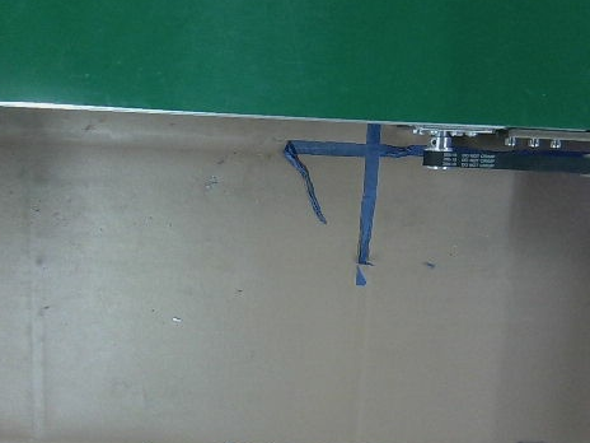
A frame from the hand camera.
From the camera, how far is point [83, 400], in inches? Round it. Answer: 18 inches
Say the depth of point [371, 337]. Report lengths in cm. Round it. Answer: 46 centimeters
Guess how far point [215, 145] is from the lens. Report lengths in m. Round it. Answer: 0.44 meters
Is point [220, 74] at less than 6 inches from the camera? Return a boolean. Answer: false
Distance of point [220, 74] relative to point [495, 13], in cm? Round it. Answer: 17 centimeters
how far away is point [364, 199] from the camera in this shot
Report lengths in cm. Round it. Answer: 45 centimeters
